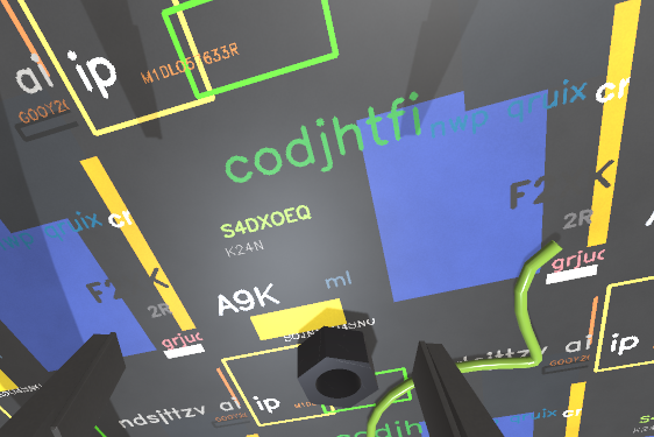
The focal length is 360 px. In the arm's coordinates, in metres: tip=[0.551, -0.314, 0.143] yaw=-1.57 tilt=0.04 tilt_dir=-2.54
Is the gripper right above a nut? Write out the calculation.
Nut: at (335, 356)
Where the gripper would land: (277, 231)
Gap right in the picture: about 0.029 m
Gap up in the picture: about -0.062 m
Picture right, in the arm's axes = (cos(yaw), sin(yaw)) = (cos(-1.57), sin(-1.57)) = (0.001, -1.000)
Picture up, in the arm's axes = (-sin(yaw), cos(yaw)) = (1.000, 0.001)
Move = gap right * picture right + gap up * picture up = 0.029 * (0.001, -1.000) + (-0.062) * (1.000, 0.001) = (-0.062, -0.029) m
Goal = tip + move = (0.551, -0.314) + (-0.062, -0.029) = (0.489, -0.343) m
Distance to move = sqrt((-0.062)^2 + (-0.029)^2) = 0.068 m
Lined up (within 0.02 m)? 0.068 >= 0.02, so no
